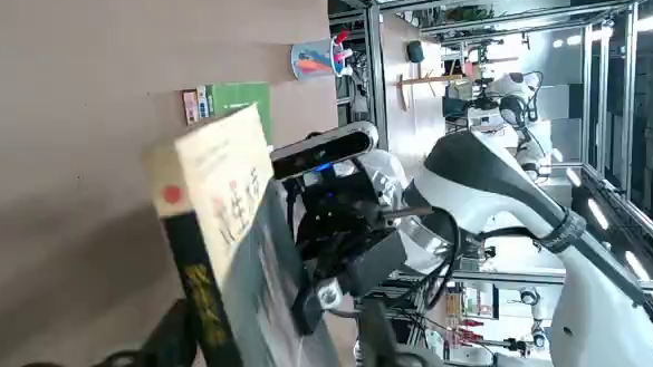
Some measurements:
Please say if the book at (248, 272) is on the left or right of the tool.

It's left for the book at (248, 272).

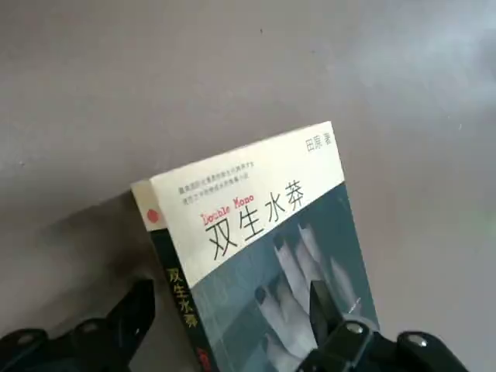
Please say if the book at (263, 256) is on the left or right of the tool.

It's right for the book at (263, 256).

